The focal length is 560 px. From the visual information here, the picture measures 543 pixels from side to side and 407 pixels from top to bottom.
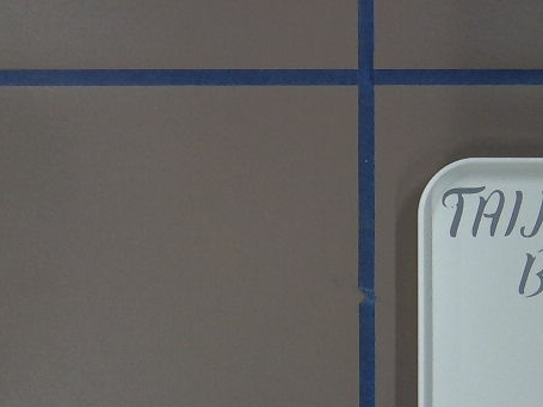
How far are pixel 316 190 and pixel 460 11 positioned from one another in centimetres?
14.2

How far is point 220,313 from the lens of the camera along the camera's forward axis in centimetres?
34.7

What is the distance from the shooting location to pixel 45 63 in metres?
0.350

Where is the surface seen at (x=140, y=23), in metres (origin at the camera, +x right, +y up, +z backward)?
(-0.081, 0.111, -0.348)

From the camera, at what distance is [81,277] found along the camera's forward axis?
0.349 m

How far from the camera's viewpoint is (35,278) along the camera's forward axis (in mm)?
350

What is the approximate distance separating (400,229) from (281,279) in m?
0.081

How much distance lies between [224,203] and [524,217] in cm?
18.6

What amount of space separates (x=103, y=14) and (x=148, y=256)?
0.152 meters

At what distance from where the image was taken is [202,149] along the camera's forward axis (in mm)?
347

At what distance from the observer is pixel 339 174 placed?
345mm

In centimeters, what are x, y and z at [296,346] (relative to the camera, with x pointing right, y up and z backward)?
(1.6, -9.0, -34.6)

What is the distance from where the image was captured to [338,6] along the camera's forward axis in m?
0.345

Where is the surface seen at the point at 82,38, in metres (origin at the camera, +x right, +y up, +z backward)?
(-0.117, 0.102, -0.349)

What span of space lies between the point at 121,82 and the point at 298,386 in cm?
21.9

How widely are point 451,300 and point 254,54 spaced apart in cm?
19.6

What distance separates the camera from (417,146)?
0.344m

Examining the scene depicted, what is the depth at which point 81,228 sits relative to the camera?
0.349 metres
